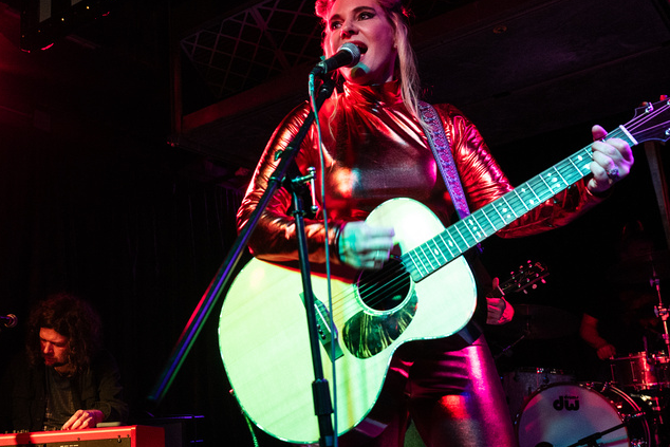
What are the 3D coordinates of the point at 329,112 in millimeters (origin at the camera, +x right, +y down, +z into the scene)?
(-21, -380, 2310)

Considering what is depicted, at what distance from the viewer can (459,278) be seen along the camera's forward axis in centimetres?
181

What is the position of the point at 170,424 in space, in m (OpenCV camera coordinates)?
(-1.30, 1.59, 5.26)

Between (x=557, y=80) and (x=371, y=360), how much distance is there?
339 centimetres

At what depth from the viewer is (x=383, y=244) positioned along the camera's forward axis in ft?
5.94

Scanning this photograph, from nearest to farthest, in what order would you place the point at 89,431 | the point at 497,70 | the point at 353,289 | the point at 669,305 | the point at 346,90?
the point at 353,289, the point at 346,90, the point at 89,431, the point at 497,70, the point at 669,305

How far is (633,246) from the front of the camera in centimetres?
598

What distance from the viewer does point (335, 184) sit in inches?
83.0

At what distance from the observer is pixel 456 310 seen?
1770 millimetres

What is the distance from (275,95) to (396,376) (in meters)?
2.79

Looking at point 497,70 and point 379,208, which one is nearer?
point 379,208

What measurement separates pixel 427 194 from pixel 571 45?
2.45 m

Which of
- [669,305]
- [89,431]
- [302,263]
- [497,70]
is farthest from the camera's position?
[669,305]

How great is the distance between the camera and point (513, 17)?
3522 mm

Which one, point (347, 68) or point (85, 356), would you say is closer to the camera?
point (347, 68)

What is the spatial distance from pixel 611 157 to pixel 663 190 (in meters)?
4.62

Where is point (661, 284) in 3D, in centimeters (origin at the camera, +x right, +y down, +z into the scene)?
(311, 59, 658)

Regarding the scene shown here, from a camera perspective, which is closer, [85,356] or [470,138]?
[470,138]

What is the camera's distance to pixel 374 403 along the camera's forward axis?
1.73 metres

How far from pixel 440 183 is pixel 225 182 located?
5818mm

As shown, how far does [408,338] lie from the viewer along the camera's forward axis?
1.75m

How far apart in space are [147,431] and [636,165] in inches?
196

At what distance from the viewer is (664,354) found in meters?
5.13
